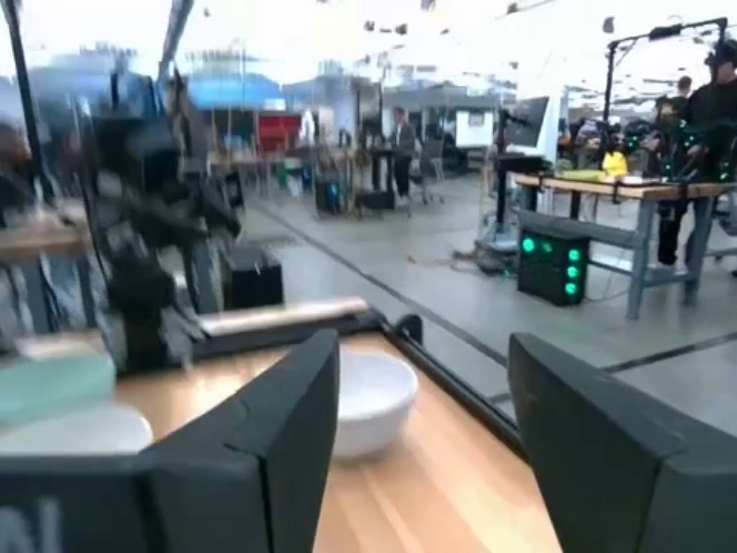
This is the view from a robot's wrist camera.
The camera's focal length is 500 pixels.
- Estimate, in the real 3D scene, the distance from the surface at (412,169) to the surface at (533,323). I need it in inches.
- 116.4 in
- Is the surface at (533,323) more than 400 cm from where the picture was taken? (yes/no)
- No
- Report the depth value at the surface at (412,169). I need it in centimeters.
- 566.1 cm
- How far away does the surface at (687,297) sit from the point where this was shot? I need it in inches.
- 144.4 in
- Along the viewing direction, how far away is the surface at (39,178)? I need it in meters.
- 1.982 m
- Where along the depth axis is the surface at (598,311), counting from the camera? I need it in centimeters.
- 340.7 cm
